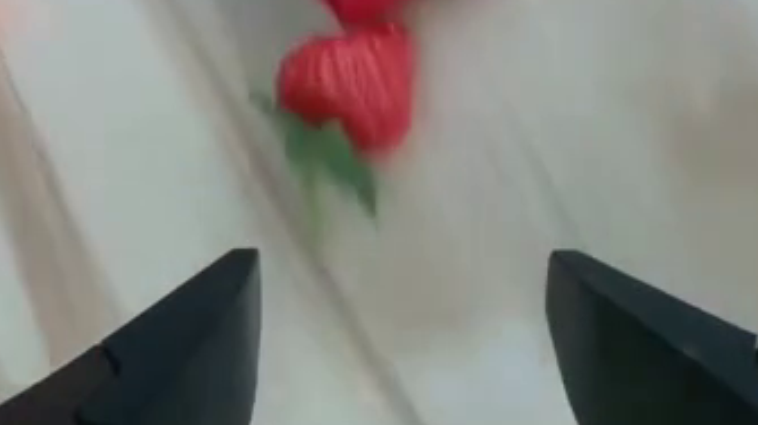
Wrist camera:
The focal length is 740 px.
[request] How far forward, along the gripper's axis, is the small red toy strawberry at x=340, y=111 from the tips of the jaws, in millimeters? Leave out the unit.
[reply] 57
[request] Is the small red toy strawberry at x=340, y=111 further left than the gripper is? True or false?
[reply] true
